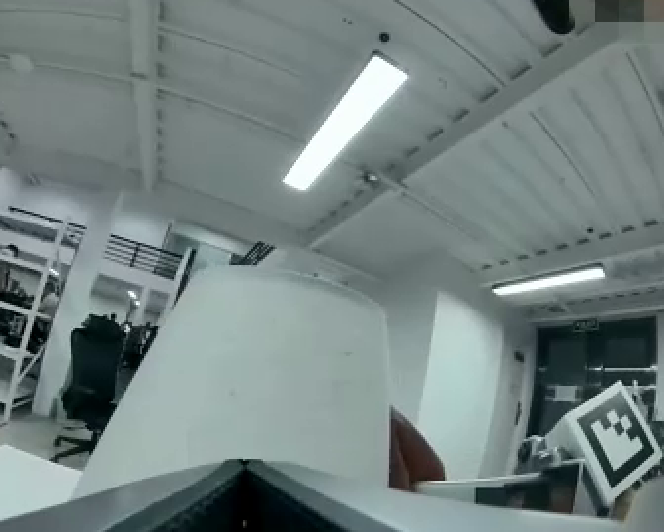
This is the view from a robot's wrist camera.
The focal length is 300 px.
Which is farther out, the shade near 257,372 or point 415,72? point 415,72
